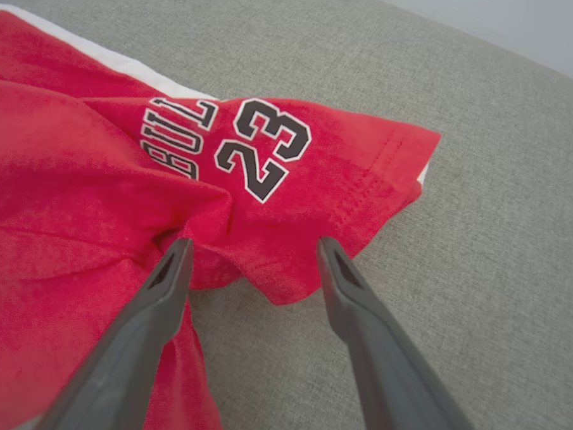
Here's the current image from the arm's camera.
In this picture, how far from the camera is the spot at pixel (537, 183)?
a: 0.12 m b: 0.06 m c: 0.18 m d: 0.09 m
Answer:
c
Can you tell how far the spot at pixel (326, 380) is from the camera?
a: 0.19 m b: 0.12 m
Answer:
b
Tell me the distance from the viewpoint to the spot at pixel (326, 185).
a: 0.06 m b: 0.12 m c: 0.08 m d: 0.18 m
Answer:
b
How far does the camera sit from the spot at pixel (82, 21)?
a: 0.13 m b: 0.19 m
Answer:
b
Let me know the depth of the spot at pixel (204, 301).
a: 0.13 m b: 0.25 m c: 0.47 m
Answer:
a
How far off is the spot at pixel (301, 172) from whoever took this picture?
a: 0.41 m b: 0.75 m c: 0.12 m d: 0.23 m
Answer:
c
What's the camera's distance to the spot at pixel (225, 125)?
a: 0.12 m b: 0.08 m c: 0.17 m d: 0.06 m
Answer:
a
